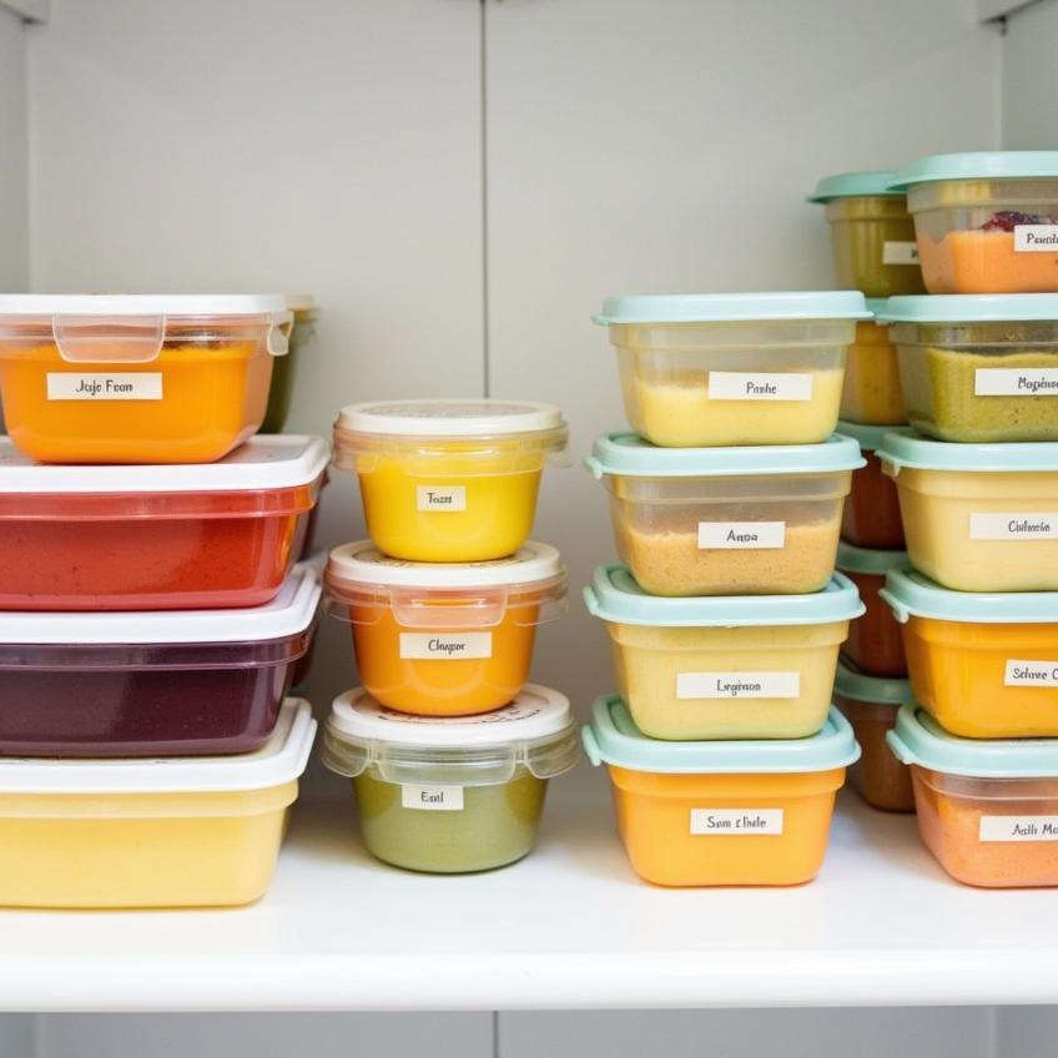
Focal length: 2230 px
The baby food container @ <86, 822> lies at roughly 35 in from the camera.
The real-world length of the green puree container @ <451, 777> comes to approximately 4 in.
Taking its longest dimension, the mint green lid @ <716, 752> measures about 4 in.
